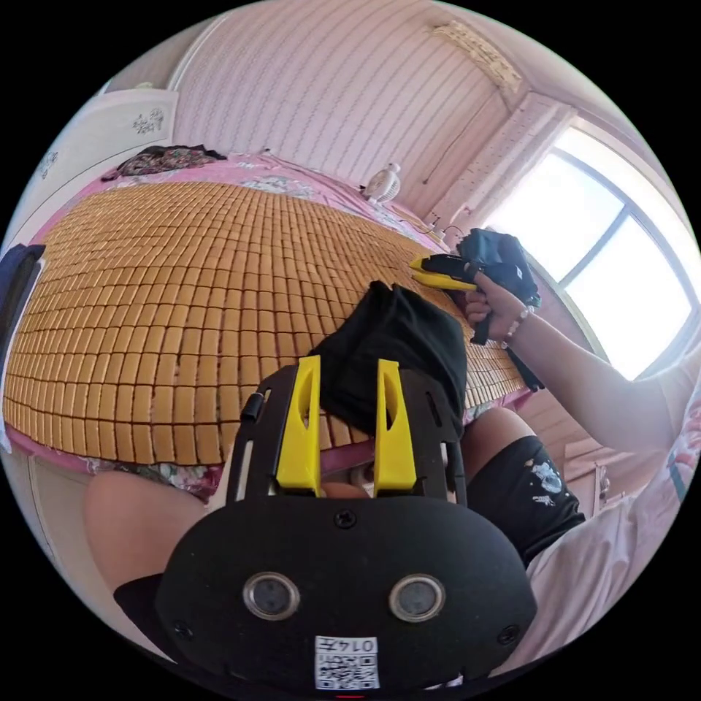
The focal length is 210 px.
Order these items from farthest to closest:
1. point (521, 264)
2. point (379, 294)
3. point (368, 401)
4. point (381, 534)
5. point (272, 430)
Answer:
point (521, 264)
point (379, 294)
point (368, 401)
point (272, 430)
point (381, 534)

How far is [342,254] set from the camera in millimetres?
480

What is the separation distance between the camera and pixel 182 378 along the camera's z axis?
16.8cm

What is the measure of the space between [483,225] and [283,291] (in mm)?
1865

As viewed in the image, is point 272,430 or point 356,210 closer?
point 272,430

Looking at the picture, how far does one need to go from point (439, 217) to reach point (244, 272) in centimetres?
208.2

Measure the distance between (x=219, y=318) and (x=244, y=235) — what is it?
241 millimetres

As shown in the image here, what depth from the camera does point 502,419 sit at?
0.366 m

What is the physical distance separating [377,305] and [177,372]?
32.0cm

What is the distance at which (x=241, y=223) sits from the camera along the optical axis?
366mm

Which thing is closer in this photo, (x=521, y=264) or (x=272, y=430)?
(x=272, y=430)

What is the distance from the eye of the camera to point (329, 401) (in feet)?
0.765

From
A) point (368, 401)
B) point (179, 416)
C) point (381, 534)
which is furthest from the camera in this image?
point (368, 401)

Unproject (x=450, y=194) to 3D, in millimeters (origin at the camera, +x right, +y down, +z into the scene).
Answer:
(945, -1586, 1517)

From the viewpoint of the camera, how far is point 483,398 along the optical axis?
0.409 meters

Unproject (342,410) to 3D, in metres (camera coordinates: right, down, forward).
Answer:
(-0.014, 0.064, 0.235)

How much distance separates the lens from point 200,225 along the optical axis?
30.3cm

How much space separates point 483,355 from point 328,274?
473mm

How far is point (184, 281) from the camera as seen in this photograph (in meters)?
0.224

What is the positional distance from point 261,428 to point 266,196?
76.4 cm

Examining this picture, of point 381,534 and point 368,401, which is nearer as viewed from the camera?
point 381,534

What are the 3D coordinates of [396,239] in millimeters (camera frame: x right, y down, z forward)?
(178, -483, 767)

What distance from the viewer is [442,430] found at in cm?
7.7
